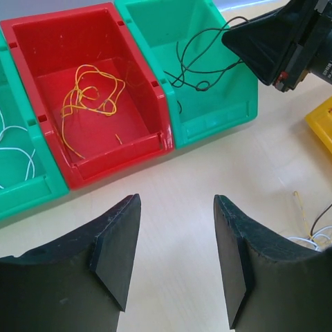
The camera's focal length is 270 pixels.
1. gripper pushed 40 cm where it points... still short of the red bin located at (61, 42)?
no
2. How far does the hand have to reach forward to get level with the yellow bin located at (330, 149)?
16.5 cm
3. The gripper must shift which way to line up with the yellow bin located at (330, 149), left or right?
right
